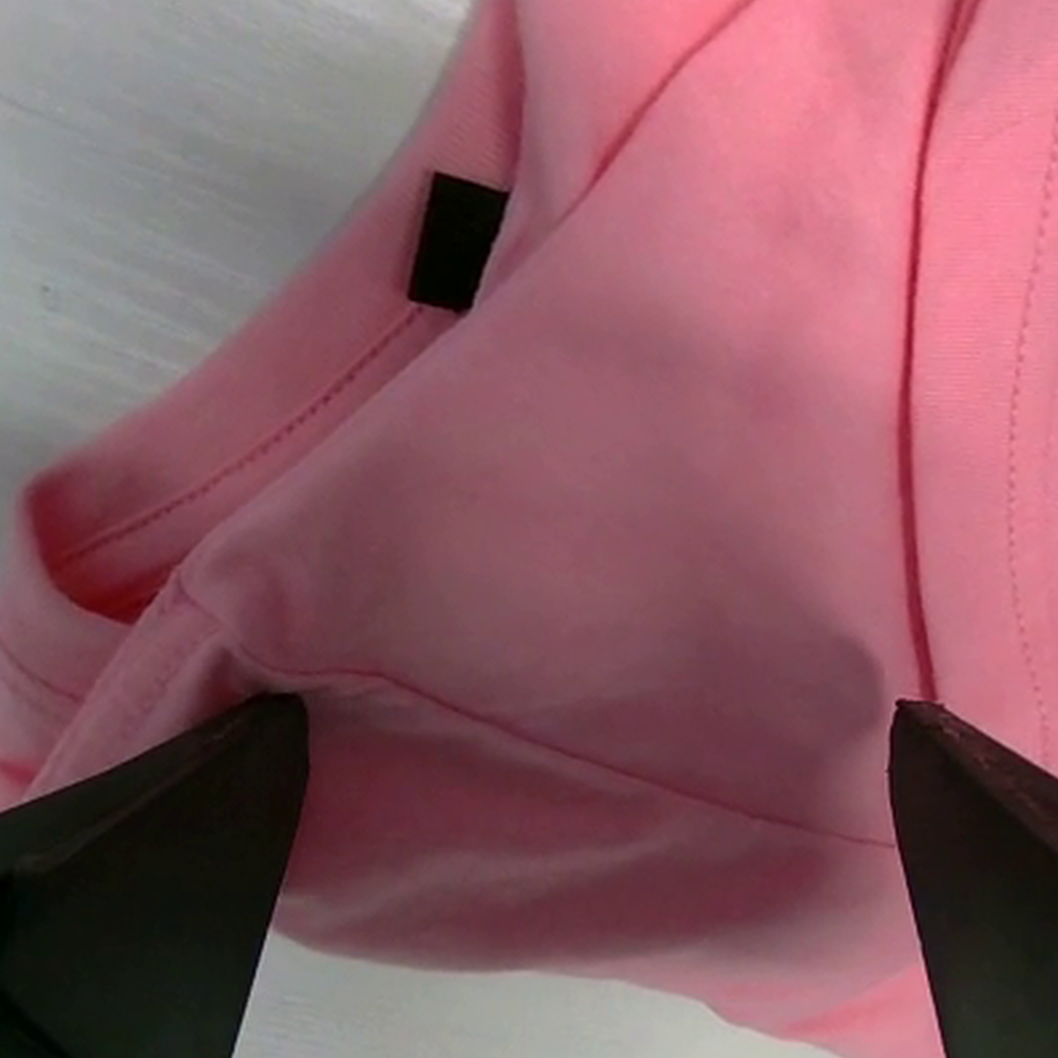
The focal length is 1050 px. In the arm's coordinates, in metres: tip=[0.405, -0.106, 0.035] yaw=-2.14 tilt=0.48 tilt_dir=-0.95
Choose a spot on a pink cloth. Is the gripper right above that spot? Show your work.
Pink cloth: at (998, 339)
Going straight down, the gripper lands at: (586, 700)
Gap right in the picture ≈ 0.058 m
Gap up in the picture ≈ 0.050 m
Picture right, in the arm's axes = (cos(yaw), sin(yaw)) = (cos(-2.14), sin(-2.14)) = (-0.539, -0.842)
Picture up, in the arm's axes = (-sin(yaw), cos(yaw)) = (0.842, -0.539)
Move = gap right × picture right + gap up × picture up = 0.058 × (-0.539, -0.842) + 0.050 × (0.842, -0.539) = (0.011, -0.076) m
Target = tip + move = (0.405, -0.106) + (0.011, -0.076) = (0.416, -0.182) m
Length of the move = √(0.011² + (-0.076)²) = 0.077 m
Lined up (within 0.02 m)? 0.077 ≥ 0.02, so no
